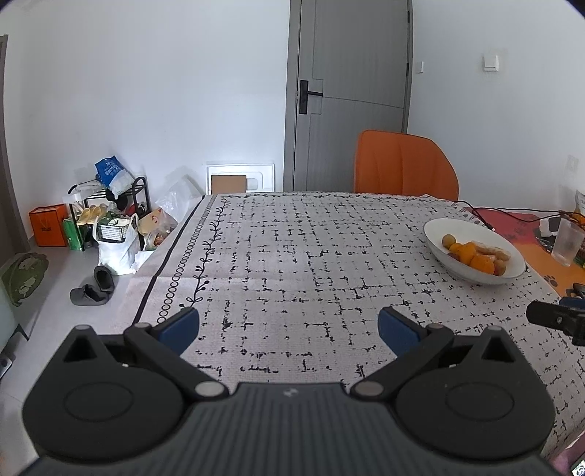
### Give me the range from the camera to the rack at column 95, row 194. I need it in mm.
about 1583 mm

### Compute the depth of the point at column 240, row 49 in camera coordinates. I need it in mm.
about 1406 mm

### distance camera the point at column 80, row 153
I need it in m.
about 1.547 m

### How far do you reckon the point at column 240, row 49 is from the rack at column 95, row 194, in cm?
about 142.1 cm

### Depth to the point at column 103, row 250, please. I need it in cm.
about 147.4 cm

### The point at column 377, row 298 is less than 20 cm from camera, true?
no

